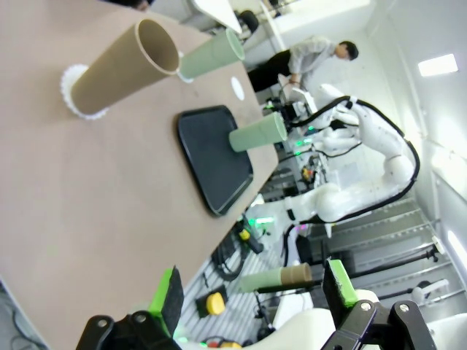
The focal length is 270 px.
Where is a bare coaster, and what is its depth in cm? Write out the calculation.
Pixel: (238, 87)
Opposite edges: (232, 76), (242, 100)
Apparent span = √((242 − 232)² + (100 − 76)²) = 26 px
True span ≈ 10.3 cm
Distance from the camera = focal length × true span / apparent span = 270 × 10.3 / 26 = 107.0 cm
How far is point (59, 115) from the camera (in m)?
0.31
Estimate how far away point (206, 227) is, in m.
0.58
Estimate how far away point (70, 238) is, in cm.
29.1
